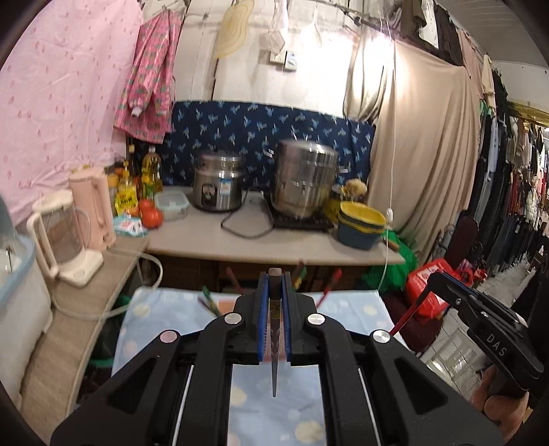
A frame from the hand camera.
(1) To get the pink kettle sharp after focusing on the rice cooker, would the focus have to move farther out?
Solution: no
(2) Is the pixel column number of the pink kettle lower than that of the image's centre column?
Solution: yes
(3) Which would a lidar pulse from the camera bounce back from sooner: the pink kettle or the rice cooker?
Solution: the pink kettle
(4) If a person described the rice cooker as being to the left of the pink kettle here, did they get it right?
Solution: no
